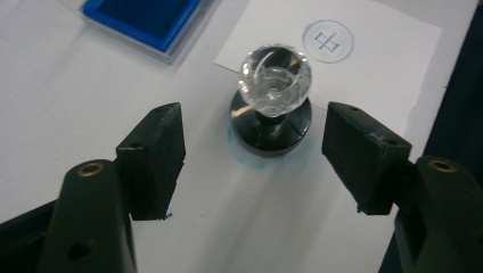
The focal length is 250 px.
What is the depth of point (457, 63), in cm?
18.5
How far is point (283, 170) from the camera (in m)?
0.171
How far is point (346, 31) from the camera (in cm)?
19.7
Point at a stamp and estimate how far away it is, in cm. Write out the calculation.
Pixel: (327, 39)
Endpoints: (303, 42), (353, 42)
Size in pixels = 353 − 303 = 50 px
True size ≈ 3.9 cm
Distance from the camera = focal length × true size ÷ size in pixels = 250 × 3.9 ÷ 50 = 19.5 cm
